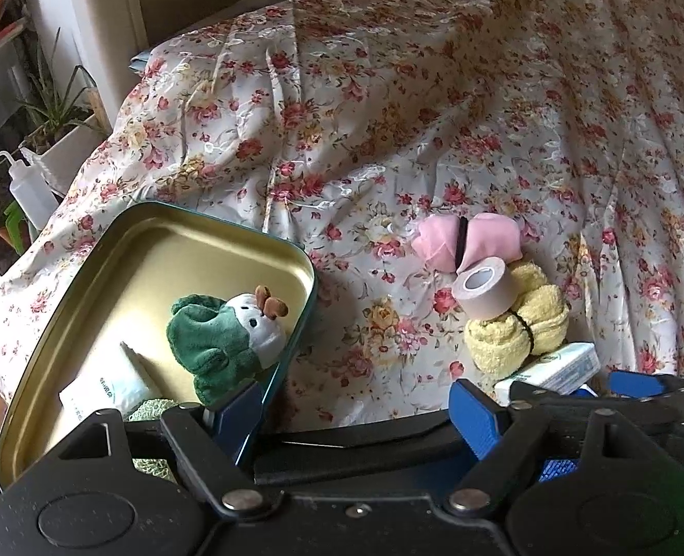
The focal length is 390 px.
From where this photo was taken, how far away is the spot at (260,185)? ~0.358 metres
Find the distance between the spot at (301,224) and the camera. ~0.339 metres
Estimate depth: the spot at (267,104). ~0.332 metres
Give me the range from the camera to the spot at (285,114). ~0.337 metres
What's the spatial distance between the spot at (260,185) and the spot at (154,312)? ~0.153 metres
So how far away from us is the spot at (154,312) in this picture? ~0.300 metres
